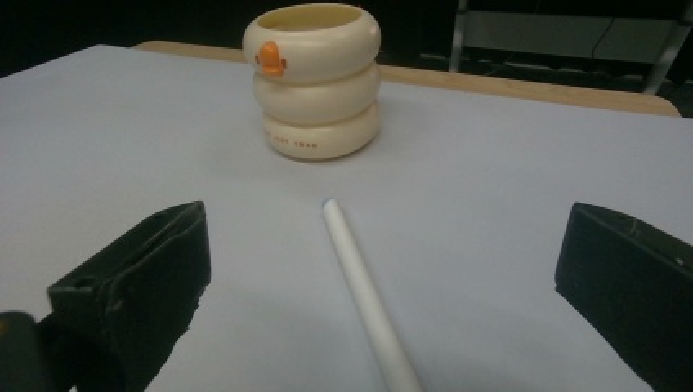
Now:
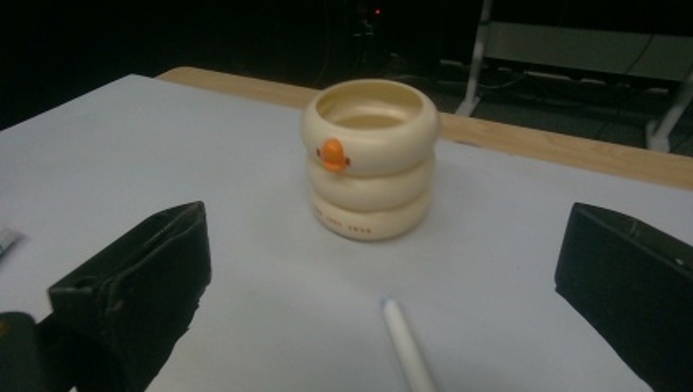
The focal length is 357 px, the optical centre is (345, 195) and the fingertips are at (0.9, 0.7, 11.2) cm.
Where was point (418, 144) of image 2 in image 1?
[355, 47]
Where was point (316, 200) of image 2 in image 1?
[265, 123]
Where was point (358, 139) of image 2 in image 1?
[295, 41]
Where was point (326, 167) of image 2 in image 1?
[267, 77]
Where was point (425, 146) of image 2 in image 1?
[364, 52]
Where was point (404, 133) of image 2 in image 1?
[341, 35]
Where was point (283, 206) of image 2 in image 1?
[238, 140]
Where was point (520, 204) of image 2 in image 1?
[471, 129]
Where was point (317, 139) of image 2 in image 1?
[256, 46]
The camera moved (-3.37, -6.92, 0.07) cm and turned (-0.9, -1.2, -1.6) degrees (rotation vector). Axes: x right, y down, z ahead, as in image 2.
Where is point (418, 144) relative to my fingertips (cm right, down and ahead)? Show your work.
Same point in image 1: (355, 47)
Lens distortion: small
Corrected for the turn = (355, 47) rotated by (0.9, 1.2, 1.6) degrees = (367, 41)
Shift in y = 41 - 144 = -103 px
Pixels from centre = 41 - 195 = -154 px
Depth = (focal length * move down - pixels from centre * move ahead) / shift = (357 * (-6.92) - (-154) * 0.07) / (-103) = (-2470.44 - (-10.78)) / (-103) = -2459.66 / (-103) = 23.9 cm
Right of the camera = (x - centre x) * depth / focal length = (418 - 345) * 23.9 / 357 = 4.9 cm
Down from the camera = (y - centre y) * depth / focal length = (144 - 195) * 23.9 / 357 = -3.4 cm
From the fingertips = (right, down, depth) - fingertips = (4.9, -3.4, 23.9) - (0.9, 0.7, 11.2) = (4.0, -4.1, 12.7) cm
Between the fingers? no
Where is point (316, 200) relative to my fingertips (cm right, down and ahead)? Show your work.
Same point in image 1: (265, 123)
Lens distortion: small
Corrected for the turn = (265, 123) rotated by (0.9, 1.2, 1.6) degrees = (275, 115)
Shift in y = 115 - 200 = -85 px
Pixels from centre = 115 - 195 = -80 px
Depth = (focal length * move down - pixels from centre * move ahead) / shift = (357 * (-6.92) - (-80) * 0.07) / (-85) = (-2470.44 - (-5.6)) / (-85) = -2464.84 / (-85) = 29.0 cm
Right of the camera = (x - centre x) * depth / focal length = (316 - 345) * 29.0 / 357 = -2.4 cm
Down from the camera = (y - centre y) * depth / focal length = (200 - 195) * 29.0 / 357 = 0.4 cm
From the fingertips = (right, down, depth) - fingertips = (-2.4, 0.4, 29.0) - (0.9, 0.7, 11.2) = (-3.3, -0.3, 17.8) cm
Between the fingers? no
